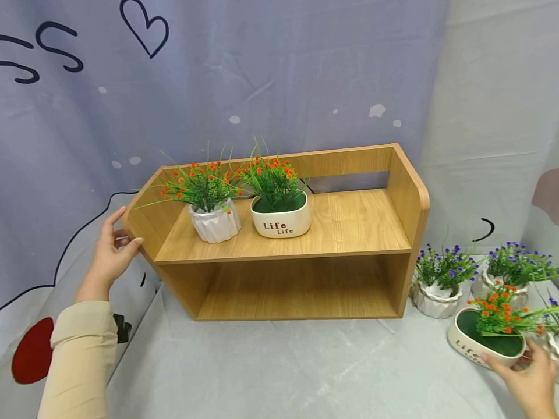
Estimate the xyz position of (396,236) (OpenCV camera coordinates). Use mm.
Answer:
(211, 53, 512)

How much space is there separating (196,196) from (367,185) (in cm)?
37.5

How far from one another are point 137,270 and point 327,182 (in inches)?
22.30

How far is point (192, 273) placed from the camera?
67.6 centimetres

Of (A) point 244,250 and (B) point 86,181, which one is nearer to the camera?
(A) point 244,250

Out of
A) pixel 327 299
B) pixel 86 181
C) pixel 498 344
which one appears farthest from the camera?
pixel 327 299

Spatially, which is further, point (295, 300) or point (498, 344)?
point (295, 300)

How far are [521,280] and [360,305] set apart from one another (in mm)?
327

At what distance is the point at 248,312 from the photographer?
2.347 ft

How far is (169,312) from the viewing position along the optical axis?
76.5 cm

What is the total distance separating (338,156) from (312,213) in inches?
5.53

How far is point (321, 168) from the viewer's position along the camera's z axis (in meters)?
0.600

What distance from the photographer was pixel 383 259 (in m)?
0.785

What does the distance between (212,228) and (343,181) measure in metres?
0.311

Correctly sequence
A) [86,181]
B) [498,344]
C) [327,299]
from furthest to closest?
[327,299] > [86,181] > [498,344]

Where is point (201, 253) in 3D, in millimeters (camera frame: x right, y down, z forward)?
(-152, 95, 558)

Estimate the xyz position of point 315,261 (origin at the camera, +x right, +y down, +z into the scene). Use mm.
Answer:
(105, 167, 817)

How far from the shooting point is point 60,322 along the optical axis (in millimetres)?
366

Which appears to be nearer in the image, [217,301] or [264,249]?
[264,249]

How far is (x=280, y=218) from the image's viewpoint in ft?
1.713

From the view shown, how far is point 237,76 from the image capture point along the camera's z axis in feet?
1.681

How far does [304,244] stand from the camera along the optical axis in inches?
20.92

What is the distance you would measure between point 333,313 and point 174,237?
0.413m
